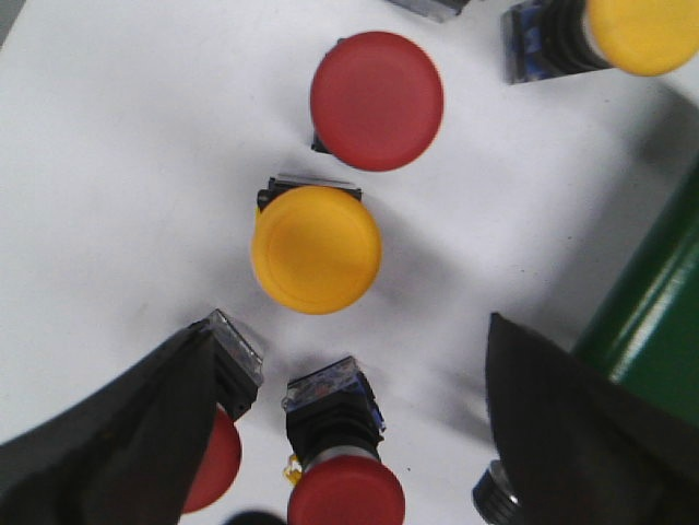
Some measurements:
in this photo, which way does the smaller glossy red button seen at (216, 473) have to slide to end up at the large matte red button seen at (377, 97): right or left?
right
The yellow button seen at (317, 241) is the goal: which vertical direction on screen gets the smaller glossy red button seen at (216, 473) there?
up
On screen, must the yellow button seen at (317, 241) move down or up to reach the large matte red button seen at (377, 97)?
up
